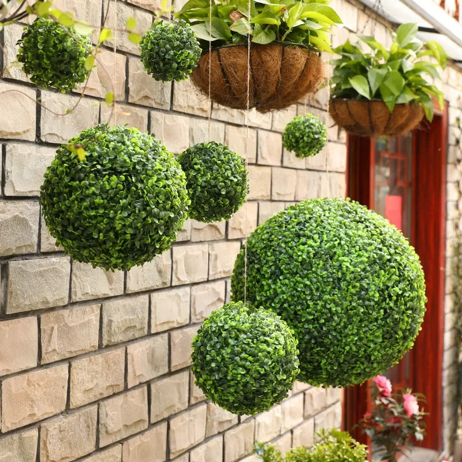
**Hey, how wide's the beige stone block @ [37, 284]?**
0.17 meters

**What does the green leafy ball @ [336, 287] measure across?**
0.50 meters

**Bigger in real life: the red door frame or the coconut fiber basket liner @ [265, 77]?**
The red door frame

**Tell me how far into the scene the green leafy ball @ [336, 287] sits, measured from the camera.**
2.29 meters

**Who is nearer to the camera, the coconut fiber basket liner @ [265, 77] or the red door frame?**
The coconut fiber basket liner

